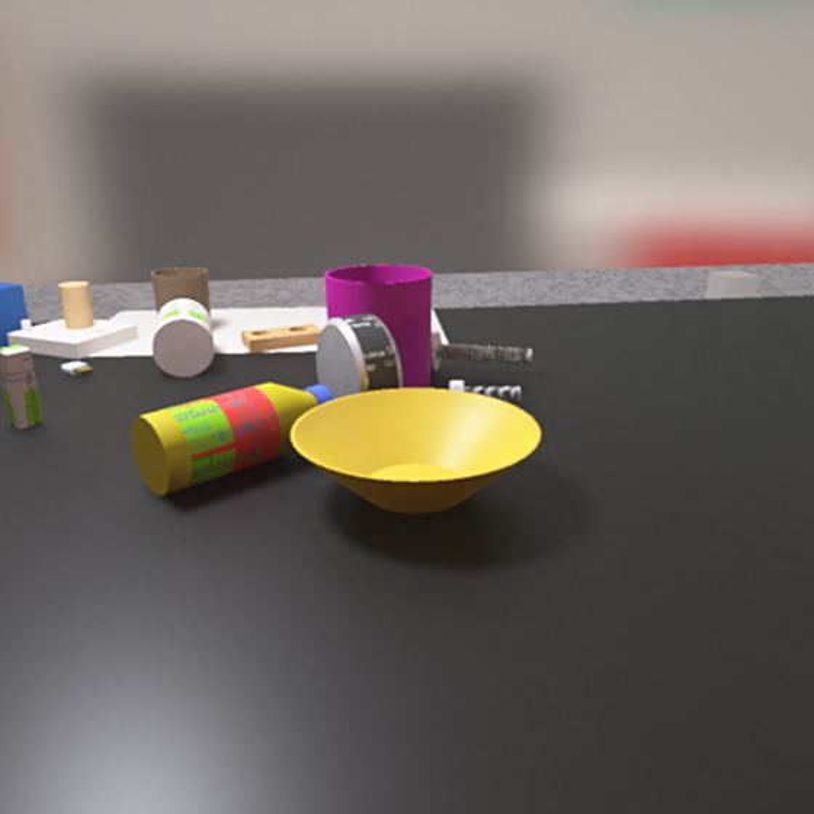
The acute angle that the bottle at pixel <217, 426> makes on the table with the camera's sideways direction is 43°.
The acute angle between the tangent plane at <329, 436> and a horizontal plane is 44°.
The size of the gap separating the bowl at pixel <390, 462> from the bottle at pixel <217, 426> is 1.8cm.
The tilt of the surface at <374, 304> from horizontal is 90°.
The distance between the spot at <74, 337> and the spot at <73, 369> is 7.8cm.
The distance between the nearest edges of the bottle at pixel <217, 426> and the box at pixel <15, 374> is 15.4cm.
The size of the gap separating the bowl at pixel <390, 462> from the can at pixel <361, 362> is 0.6cm.
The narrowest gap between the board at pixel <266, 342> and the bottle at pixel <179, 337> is 3.4cm.
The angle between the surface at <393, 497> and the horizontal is 43°.
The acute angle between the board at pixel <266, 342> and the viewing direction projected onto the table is 66°.
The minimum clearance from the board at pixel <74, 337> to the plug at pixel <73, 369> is 3.2cm.
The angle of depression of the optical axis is 20°.
